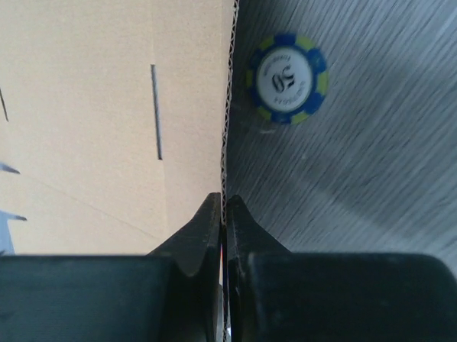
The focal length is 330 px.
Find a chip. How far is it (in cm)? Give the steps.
Location: (286, 74)
Endpoints: (286, 33), (286, 124)
Size in pixels = 124 - 33 = 91 px
Real size: about 4.0 cm
Depth = focal length * real size / size in pixels = 330 * 4.0 / 91 = 14.5 cm
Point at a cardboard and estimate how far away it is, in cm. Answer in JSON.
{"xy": [34, 59], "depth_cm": 28.4}
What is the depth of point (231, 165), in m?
0.182
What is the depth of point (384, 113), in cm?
12.8
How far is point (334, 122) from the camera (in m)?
0.141
